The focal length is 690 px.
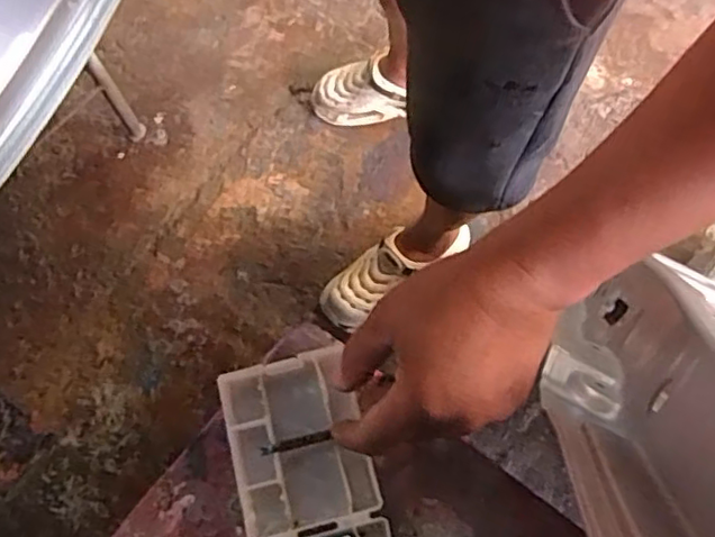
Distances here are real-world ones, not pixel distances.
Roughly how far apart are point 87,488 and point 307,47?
92.7 centimetres

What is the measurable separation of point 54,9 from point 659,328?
1.837 feet

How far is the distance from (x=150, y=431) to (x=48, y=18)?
2.564 feet

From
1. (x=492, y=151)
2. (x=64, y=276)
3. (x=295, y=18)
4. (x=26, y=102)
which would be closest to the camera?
(x=26, y=102)

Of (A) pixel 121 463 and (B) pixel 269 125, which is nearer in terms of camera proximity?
(A) pixel 121 463

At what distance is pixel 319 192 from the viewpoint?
1.322 meters

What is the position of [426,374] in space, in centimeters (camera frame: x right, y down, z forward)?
(3.6, 5.5, 35.4)

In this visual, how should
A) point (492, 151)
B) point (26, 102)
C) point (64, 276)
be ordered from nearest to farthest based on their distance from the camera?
point (26, 102)
point (492, 151)
point (64, 276)

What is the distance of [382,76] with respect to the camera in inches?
49.51

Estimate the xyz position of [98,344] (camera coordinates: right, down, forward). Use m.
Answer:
(-0.455, 0.134, 1.227)

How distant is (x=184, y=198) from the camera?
1.321 m

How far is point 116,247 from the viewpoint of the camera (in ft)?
4.230

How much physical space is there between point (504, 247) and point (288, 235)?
3.125 ft

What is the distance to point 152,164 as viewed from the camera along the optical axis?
1.340m

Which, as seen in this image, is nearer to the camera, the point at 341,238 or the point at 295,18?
the point at 341,238

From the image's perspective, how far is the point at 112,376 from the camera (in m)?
1.213

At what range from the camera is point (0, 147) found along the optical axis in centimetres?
56.4

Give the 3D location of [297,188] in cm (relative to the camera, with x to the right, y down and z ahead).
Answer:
(-11.4, -15.4, 132.4)

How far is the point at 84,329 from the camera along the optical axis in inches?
48.64

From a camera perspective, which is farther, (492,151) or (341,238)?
(341,238)

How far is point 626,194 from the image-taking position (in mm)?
332

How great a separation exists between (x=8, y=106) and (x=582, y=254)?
47.4 centimetres

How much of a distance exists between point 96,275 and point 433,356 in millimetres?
1051
